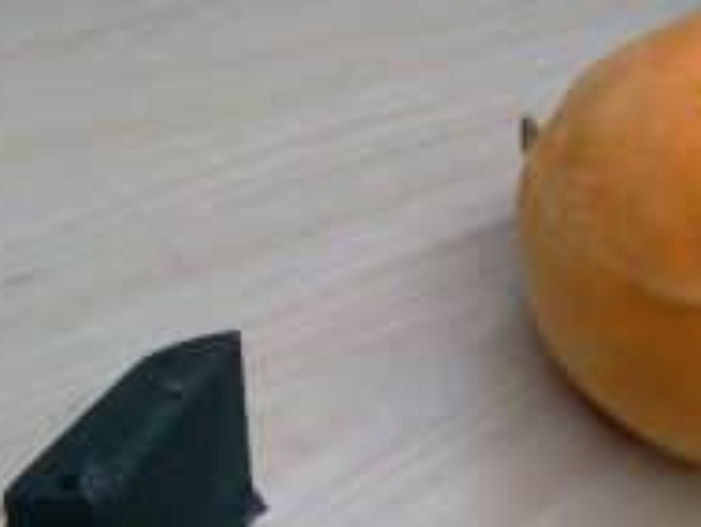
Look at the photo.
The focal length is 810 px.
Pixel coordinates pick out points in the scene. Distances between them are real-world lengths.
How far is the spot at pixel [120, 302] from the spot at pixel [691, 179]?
0.177 m
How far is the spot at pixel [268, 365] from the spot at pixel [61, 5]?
0.265 m
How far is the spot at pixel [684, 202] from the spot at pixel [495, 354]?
0.100 m
